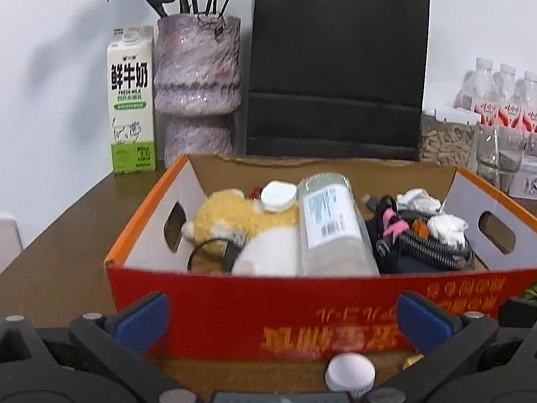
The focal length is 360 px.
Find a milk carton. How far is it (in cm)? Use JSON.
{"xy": [132, 101], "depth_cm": 50.3}
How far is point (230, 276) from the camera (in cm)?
17.9
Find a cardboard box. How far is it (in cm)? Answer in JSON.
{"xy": [287, 307], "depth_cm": 18.9}
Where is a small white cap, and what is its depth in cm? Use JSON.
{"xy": [351, 372], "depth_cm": 19.6}
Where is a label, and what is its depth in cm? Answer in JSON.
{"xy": [332, 228], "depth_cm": 23.4}
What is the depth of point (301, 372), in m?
0.207
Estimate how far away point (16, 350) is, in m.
0.072
